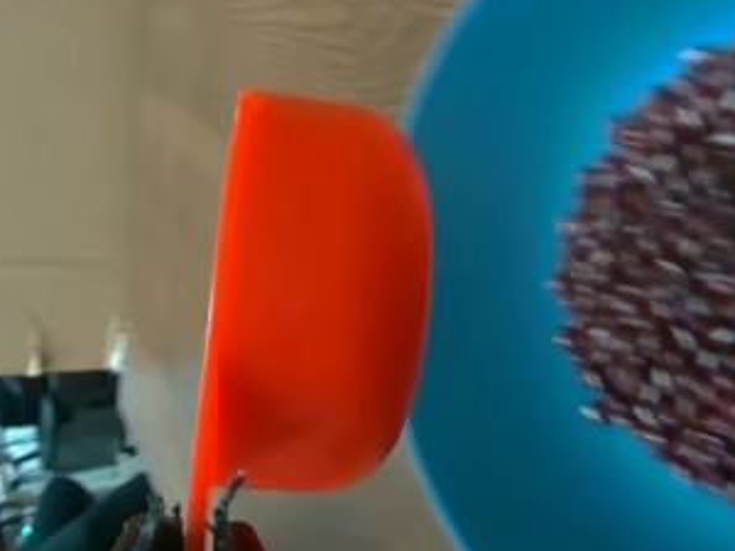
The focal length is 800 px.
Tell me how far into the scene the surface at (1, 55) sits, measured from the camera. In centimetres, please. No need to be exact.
81
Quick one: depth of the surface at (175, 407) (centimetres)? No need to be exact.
78
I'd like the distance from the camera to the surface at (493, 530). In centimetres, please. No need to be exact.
22
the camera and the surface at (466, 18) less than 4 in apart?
nope
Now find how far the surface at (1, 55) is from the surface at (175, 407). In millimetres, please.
428
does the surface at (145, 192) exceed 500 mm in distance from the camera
yep
